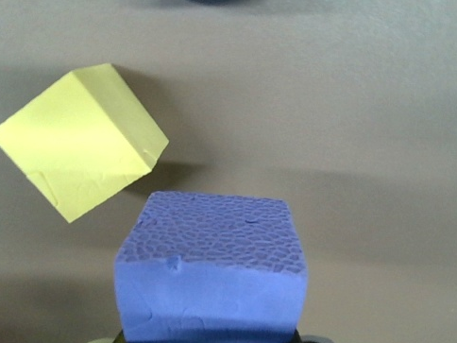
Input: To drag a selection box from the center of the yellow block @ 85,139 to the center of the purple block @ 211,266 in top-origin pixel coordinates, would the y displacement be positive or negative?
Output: positive
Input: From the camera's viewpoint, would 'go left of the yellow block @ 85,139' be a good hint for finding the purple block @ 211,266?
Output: no
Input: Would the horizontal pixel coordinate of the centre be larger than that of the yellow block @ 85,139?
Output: yes
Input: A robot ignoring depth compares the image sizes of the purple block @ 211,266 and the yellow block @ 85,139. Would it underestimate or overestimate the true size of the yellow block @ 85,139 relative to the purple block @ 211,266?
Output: underestimate
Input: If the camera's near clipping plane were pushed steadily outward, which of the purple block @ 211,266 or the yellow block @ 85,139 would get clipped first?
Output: the purple block
